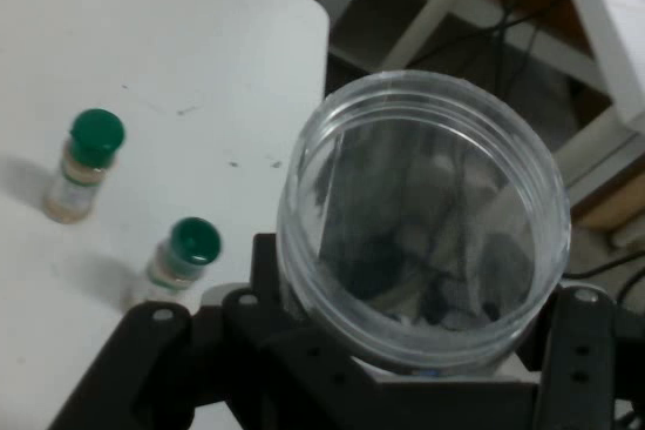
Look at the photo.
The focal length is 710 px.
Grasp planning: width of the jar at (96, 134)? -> about 3 centimetres
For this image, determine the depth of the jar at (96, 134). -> about 48 centimetres
